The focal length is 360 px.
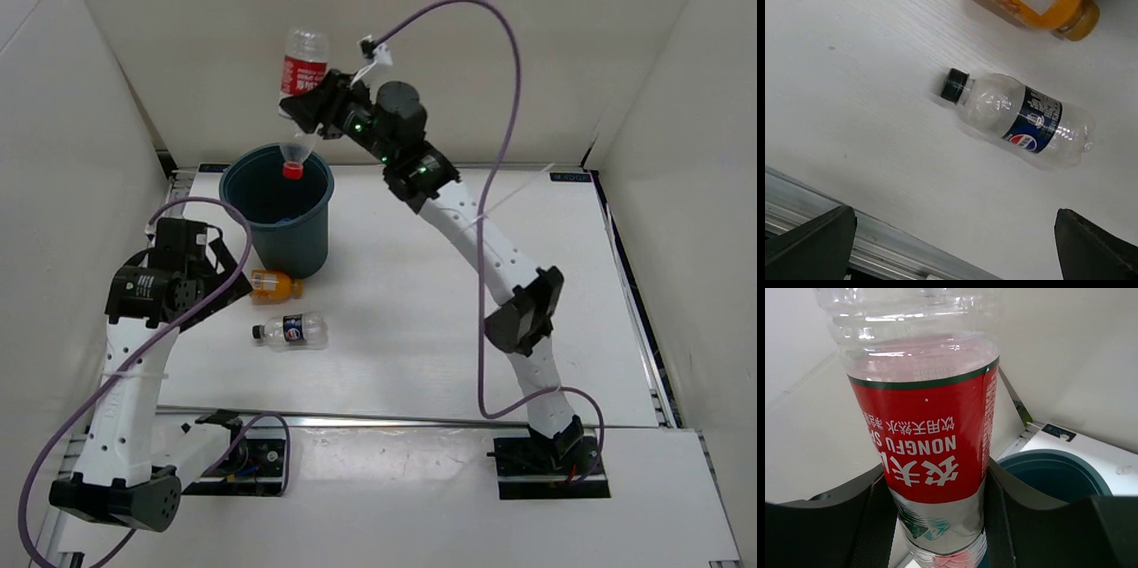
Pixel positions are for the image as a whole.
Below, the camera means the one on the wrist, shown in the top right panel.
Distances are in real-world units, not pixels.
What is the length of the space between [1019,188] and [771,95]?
27.5 centimetres

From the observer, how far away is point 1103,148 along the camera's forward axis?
1.351ft

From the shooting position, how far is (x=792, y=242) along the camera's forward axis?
0.101 meters

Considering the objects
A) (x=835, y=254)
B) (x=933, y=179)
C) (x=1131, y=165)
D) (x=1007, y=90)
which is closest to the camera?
(x=835, y=254)

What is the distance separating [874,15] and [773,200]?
0.218m

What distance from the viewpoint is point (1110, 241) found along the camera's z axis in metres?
0.101

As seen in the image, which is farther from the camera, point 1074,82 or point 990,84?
point 1074,82

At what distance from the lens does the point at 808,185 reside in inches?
14.96

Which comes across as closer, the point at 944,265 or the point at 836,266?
the point at 836,266

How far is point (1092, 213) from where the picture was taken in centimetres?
42.7

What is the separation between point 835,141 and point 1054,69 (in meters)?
0.240

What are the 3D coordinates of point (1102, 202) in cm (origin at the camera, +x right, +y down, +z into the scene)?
(18.4, 7.5, 42.6)

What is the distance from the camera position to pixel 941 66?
37.2 cm

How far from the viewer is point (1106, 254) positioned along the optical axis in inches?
3.60

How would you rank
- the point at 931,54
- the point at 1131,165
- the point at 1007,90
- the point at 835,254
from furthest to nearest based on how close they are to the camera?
the point at 1131,165 → the point at 931,54 → the point at 1007,90 → the point at 835,254

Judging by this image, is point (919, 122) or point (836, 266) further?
point (919, 122)

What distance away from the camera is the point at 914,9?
359 mm

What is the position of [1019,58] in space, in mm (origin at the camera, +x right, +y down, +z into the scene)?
(71, -83, 380)

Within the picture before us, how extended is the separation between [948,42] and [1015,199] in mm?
186

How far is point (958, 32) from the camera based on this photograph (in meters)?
0.368

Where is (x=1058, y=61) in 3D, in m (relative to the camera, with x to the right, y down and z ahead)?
(0.113, -0.082, 0.386)

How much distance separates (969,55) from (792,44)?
0.169 m

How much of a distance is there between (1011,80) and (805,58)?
19.7 centimetres
